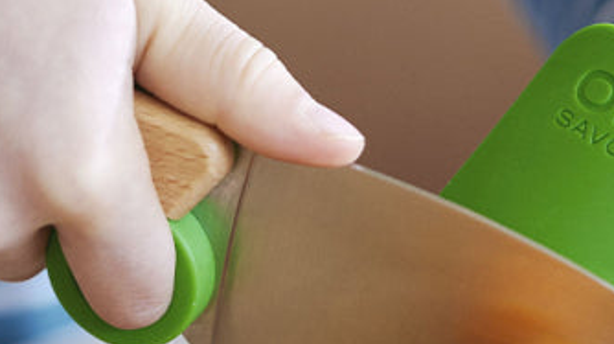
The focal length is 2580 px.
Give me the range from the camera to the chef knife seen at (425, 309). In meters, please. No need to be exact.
0.46 m.
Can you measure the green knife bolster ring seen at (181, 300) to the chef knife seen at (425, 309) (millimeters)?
44 mm.
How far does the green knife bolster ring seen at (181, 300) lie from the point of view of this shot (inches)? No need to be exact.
18 in.
